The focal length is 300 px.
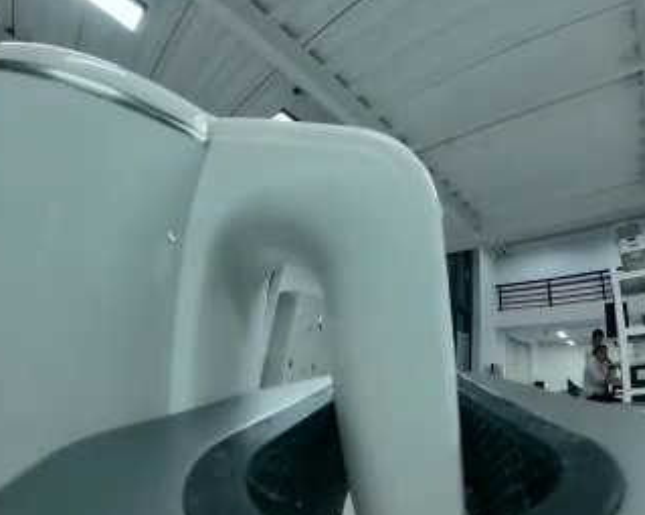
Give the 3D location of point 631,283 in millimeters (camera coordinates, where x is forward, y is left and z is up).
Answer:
(1620, -2357, -285)

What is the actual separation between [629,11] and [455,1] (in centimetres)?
100.7

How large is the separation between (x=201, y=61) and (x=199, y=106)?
0.515 metres

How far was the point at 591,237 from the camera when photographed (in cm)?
499.8

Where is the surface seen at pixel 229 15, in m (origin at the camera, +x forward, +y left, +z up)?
(1.403, 0.582, 1.303)

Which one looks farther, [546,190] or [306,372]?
[306,372]

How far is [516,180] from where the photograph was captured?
7.858 feet

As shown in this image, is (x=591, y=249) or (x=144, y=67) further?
(x=591, y=249)

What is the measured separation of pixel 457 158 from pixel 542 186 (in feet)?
3.135

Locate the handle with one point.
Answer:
(395, 469)

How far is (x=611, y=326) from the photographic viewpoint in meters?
1.984

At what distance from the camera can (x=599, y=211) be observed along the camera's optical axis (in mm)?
2157

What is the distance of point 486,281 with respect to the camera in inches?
236.81

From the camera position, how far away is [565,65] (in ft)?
4.094

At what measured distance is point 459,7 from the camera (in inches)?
47.03

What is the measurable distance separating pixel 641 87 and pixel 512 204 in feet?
5.763

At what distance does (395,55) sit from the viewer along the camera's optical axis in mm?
1610
